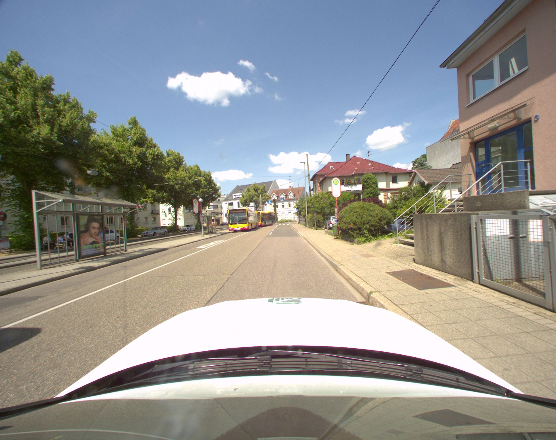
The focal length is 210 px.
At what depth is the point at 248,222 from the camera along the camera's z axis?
26.1 meters

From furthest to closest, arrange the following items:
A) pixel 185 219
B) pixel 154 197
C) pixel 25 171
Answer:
1. pixel 185 219
2. pixel 154 197
3. pixel 25 171

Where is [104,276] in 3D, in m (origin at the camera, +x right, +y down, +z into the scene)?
(-5.28, 1.71, 6.20)

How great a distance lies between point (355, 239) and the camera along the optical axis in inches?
386

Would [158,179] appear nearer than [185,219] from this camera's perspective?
Yes

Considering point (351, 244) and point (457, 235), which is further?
point (351, 244)

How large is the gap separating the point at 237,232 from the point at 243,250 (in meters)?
16.6

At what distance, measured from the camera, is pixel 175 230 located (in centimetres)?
3565

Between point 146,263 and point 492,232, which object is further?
point 146,263

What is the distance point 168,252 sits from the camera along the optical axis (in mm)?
10990

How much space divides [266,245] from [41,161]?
18026mm

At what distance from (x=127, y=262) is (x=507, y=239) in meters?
11.6

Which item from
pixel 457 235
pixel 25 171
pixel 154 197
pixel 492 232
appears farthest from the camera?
pixel 154 197

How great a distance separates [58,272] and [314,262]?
332 inches

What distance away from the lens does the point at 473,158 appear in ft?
27.3

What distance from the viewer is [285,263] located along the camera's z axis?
7059mm

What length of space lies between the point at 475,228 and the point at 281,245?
8.83m

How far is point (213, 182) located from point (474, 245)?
158 ft

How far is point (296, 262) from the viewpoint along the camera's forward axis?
723 centimetres

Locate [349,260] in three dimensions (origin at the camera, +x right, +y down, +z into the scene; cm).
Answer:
(211, 127, 645)

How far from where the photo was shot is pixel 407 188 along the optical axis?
27.7 metres

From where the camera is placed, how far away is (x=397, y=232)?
8.34 metres

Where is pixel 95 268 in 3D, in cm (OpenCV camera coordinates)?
(-691, 180, 772)
